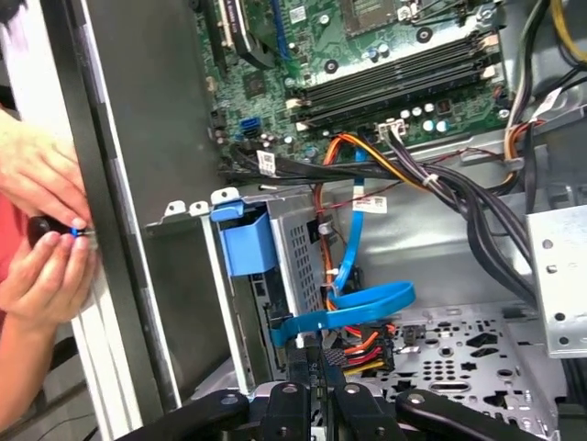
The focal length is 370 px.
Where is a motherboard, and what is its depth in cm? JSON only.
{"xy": [303, 73], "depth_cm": 31.5}
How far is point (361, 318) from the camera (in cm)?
16.7
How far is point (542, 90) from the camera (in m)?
0.263
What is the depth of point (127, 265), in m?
0.207
